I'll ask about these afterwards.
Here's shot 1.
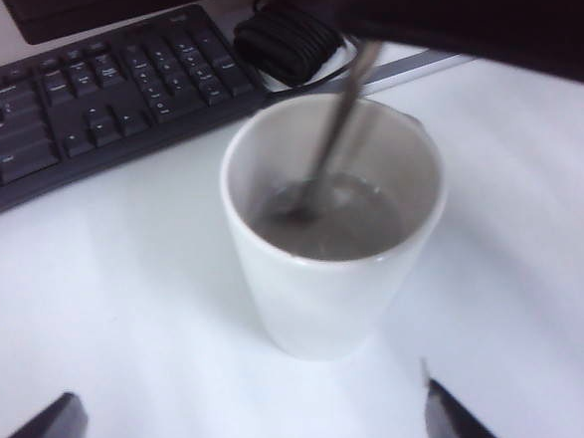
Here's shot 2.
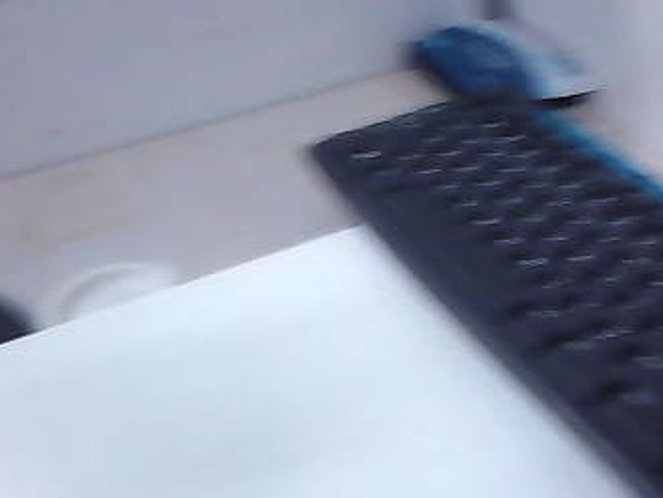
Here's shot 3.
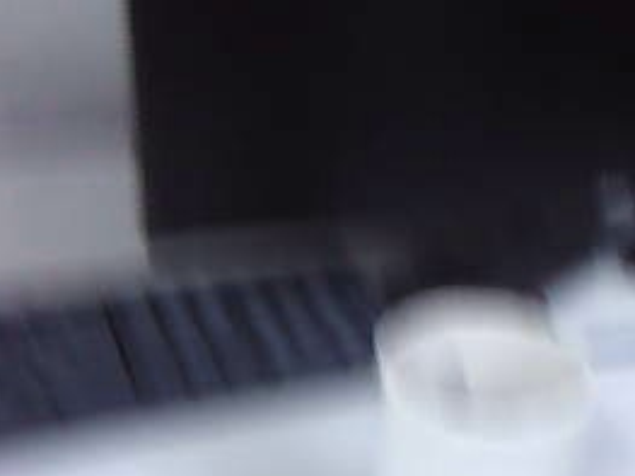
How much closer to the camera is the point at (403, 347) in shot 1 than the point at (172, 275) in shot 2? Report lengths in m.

0.304

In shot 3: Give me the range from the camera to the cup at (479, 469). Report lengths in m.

0.390

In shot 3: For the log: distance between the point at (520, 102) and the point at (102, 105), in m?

0.277

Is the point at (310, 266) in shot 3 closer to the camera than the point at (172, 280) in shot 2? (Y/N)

N

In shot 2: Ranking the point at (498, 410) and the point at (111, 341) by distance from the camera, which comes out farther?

point at (111, 341)

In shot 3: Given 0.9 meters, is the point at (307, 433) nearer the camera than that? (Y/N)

Y

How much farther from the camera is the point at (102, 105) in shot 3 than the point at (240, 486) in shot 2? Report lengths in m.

0.366

